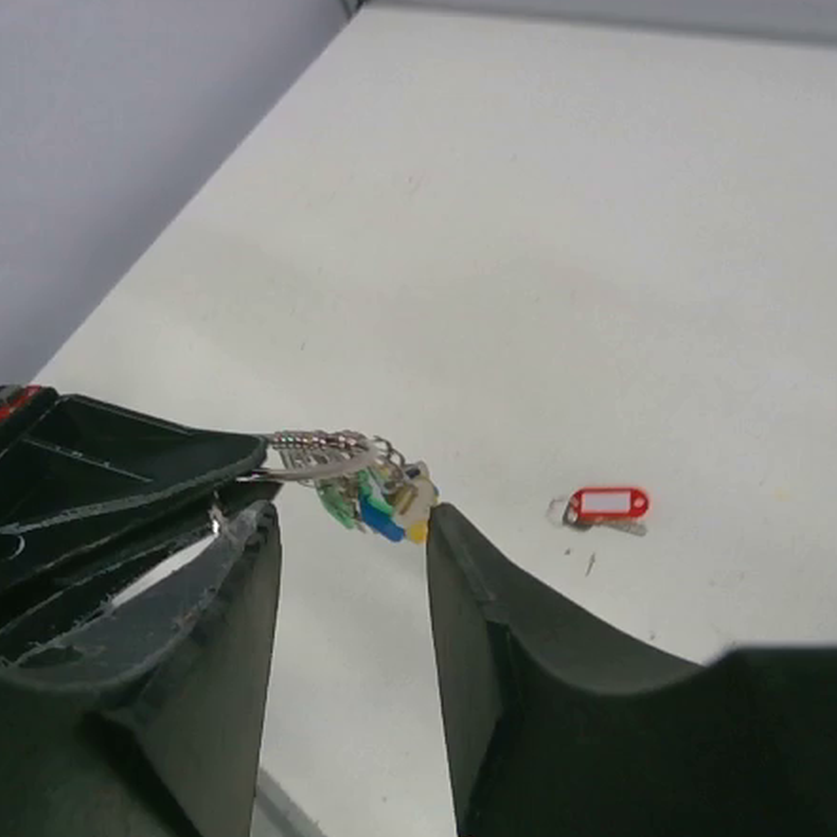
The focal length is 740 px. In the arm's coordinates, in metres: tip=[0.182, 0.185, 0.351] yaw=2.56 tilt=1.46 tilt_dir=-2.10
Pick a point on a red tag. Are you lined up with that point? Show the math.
Red tag: pixel (608, 508)
Where the gripper would land if lowered straight down: (594, 758)
Gap right in the picture ≈ 0.033 m
Gap up in the picture ≈ 0.148 m
Picture right, in the arm's axes = (cos(yaw), sin(yaw)) = (cos(2.56), sin(2.56)) = (-0.836, 0.549)
Picture up, in the arm's axes = (-sin(yaw), cos(yaw)) = (-0.549, -0.836)
Move = gap right * picture right + gap up * picture up = 0.033 * (-0.836, 0.549) + 0.148 * (-0.549, -0.836) = (-0.109, -0.106) m
Target = tip + move = (0.182, 0.185) + (-0.109, -0.106) = (0.073, 0.079) m
Length of the move = sqrt((-0.109)^2 + (-0.106)^2) = 0.152 m
Lined up (within 0.02 m)? 0.152 >= 0.02, so no
